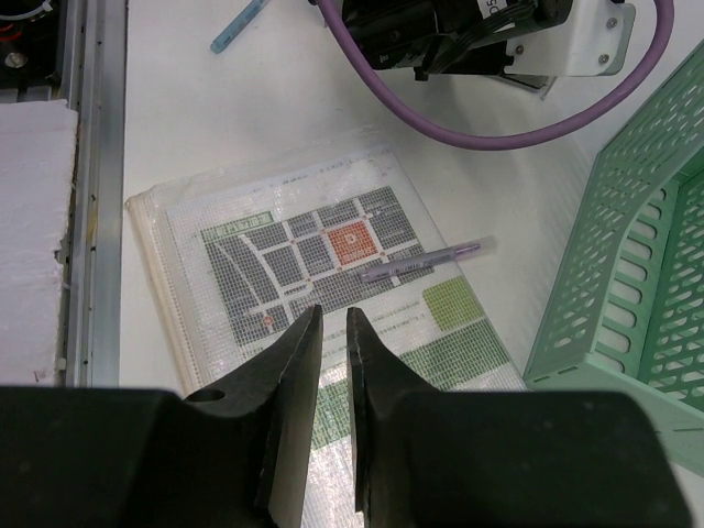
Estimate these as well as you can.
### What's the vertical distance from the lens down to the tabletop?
about 0.33 m

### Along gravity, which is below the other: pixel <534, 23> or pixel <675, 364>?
pixel <675, 364>

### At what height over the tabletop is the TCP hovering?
about 0.18 m

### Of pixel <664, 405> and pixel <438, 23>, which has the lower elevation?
pixel <664, 405>

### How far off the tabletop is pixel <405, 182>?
about 0.00 m

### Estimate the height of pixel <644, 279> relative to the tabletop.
about 0.00 m

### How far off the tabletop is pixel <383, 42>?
about 0.15 m

